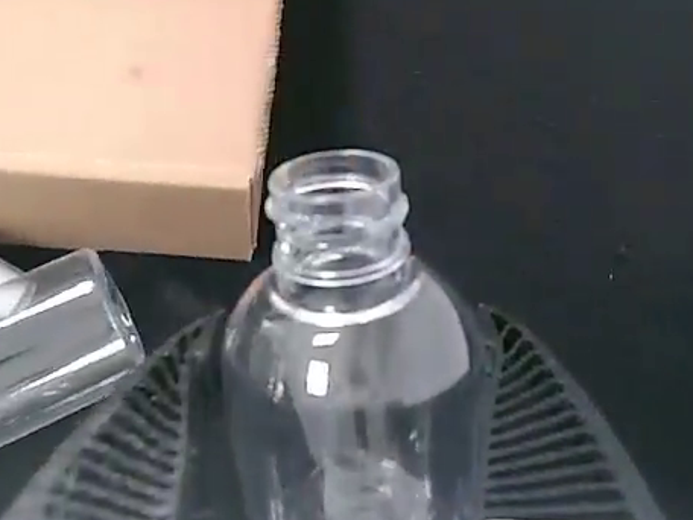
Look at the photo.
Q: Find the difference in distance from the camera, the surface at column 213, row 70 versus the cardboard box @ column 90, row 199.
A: About 6.5 cm.
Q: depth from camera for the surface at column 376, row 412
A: About 11.0 cm.
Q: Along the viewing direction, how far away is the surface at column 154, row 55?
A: About 26.0 cm.
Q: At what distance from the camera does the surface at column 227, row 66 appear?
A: About 25.9 cm.
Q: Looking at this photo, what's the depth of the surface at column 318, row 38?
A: About 26.9 cm.
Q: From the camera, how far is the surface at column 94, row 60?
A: About 25.7 cm.
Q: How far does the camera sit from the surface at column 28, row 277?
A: About 19.9 cm.
